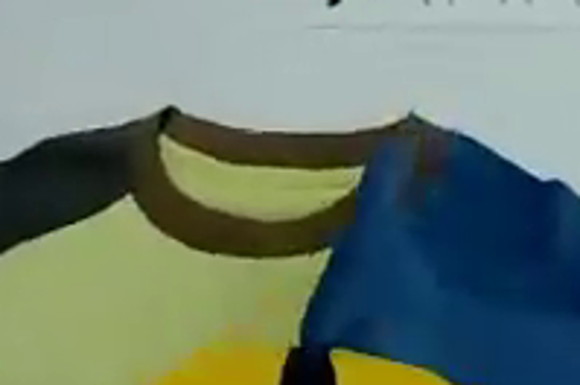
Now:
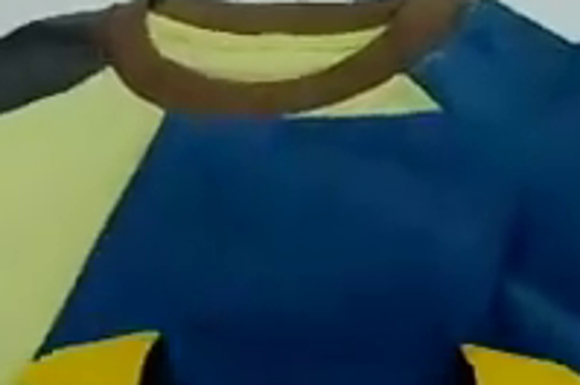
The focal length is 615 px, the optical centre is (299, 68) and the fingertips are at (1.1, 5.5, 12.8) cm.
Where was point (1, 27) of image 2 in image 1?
[23, 139]
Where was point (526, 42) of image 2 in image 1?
[498, 181]
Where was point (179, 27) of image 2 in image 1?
[189, 154]
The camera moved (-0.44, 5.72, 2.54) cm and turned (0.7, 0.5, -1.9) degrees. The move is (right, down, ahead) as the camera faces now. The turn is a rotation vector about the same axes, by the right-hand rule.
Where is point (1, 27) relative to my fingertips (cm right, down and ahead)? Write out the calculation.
Match in image 1: (23, 139)
Lens distortion: too large to triangulate
Depth by eye ≈ 29.6 cm
Right of the camera ≈ -15.7 cm
Down from the camera ≈ -2.1 cm
Offset = (right, down, depth) − fingertips = (-15.7, -2.1, 29.6) − (1.1, 5.5, 12.8) = (-16.8, -7.6, 16.8) cm
Between the fingers? no
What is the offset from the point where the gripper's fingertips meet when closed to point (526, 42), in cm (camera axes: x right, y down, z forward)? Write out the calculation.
Match in image 1: (498, 181)
Lens distortion: small
Without the rotation = (498, 181) rotated by (-0.7, -0.5, 1.9) degrees = (489, 195)
Disparity in y = 195 − 42 = 153 px
Pixels from centre = 195 − 68 = 127 px
Depth = (focal length × move down − pixels from centre × move ahead) / disparity = (615 × 5.72 − 127 × 2.54) / 153 = (3517.8 − 322.58) / 153 = 3195.22 / 153 = 20.9 cm
Right of the camera ≈ 8.1 cm
Down from the camera ≈ -0.9 cm
Offset = (right, down, depth) − fingertips = (8.1, -0.9, 20.9) − (1.1, 5.5, 12.8) = (7.0, -6.4, 8.1) cm
Between the fingers? no
